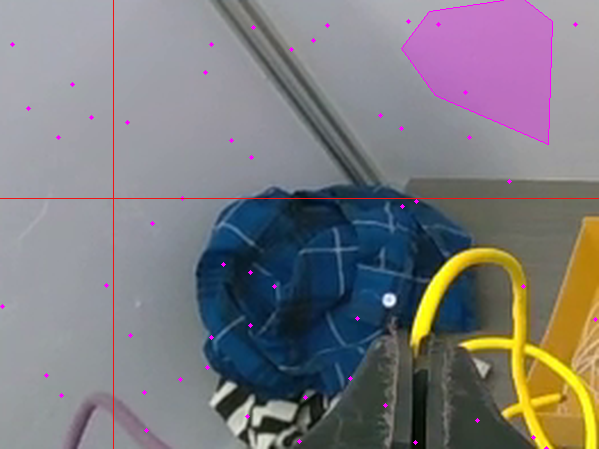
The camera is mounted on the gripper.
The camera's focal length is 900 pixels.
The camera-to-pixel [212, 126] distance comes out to 968 mm.
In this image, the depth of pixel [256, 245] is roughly 873 mm.
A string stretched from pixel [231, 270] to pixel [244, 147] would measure 184 mm.
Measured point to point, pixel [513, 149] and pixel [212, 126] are 318 mm apart.
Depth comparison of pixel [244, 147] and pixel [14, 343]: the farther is pixel [244, 147].
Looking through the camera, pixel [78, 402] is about 880 mm away.
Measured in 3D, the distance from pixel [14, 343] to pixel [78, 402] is 88 mm.
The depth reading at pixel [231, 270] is 867 mm.
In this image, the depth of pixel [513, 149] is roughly 933 mm.
